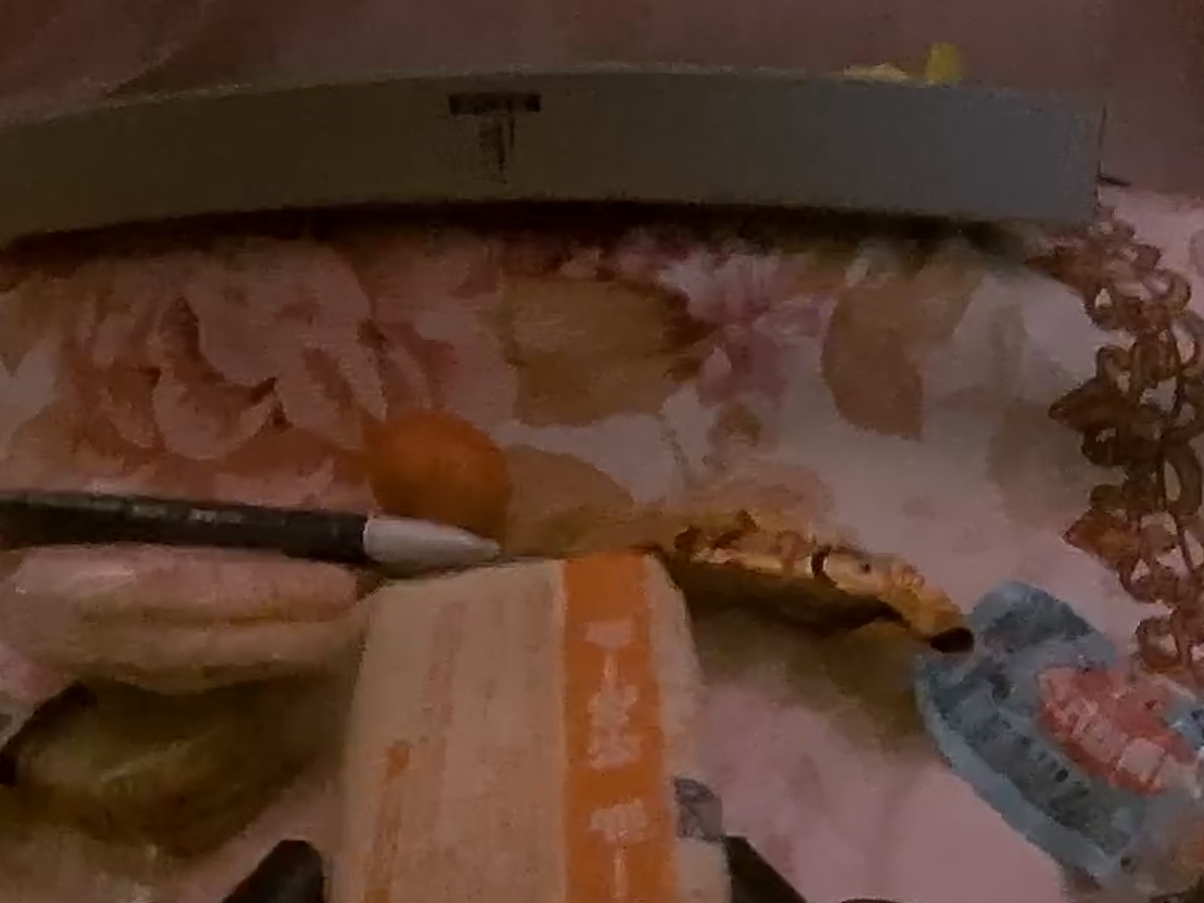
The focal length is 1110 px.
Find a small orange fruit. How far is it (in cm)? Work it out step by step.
Location: (437, 467)
Edges: (364, 451), (512, 485)
Apparent size = √((512 − 364)² + (485 − 451)²) = 152 px
Real size ≈ 3.9 cm
Depth = focal length × real size / apparent size = 1110 × 3.9 / 152 = 28.5 cm
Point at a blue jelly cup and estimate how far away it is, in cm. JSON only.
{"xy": [1045, 726], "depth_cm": 20.8}
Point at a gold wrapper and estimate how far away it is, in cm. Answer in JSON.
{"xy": [808, 578], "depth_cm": 23.0}
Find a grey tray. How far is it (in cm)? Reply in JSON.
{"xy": [510, 155], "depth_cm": 27.0}
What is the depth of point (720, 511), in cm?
27.9
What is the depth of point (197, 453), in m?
0.311
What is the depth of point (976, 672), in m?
0.220
